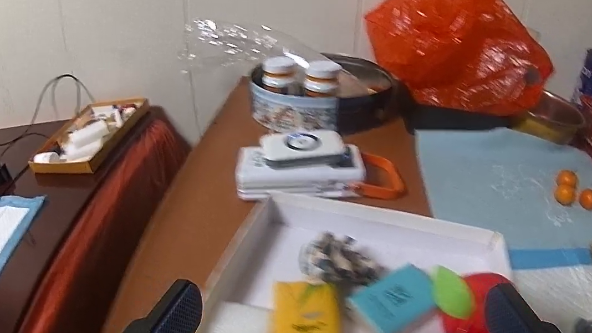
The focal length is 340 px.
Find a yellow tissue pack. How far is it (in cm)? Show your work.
Position in the image: (306, 324)
Opposite edges: (270, 320), (342, 318)
Span in pixels = √((342 - 270)² + (320 - 318)²) = 72 px
Actual span ≈ 5.7 cm
Distance from the camera = focal length · actual span / span in pixels = 340 · 5.7 / 72 = 26.9 cm
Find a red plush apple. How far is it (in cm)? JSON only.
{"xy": [475, 319], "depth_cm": 23.4}
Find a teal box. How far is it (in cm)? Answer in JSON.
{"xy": [394, 300], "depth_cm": 27.3}
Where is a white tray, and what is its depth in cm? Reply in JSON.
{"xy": [386, 222], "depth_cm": 34.9}
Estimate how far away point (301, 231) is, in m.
0.370
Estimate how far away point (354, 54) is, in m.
0.724
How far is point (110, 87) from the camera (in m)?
0.726
